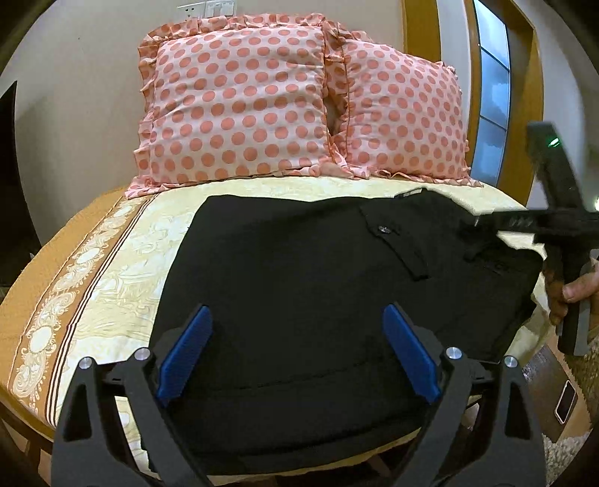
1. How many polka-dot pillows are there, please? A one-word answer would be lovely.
Two
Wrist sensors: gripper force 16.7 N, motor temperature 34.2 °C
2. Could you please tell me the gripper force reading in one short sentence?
The gripper force is 16.7 N.
3. is the camera less than 40 cm away from the pants located at x=300, y=270
(Y/N)
Y
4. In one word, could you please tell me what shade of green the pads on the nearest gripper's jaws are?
Blue
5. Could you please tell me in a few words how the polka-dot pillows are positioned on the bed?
Propped upright
6. Between the small button located at x=383, y=229 and the spot at pixel x=206, y=187, which is further from where the shot was taken? Tell me briefly.
The spot at pixel x=206, y=187 is further.
7. Straight-line distance, the spot at pixel x=132, y=330 to the spot at pixel x=279, y=232? Tell me briefly.
Estimated: 15.7 cm.
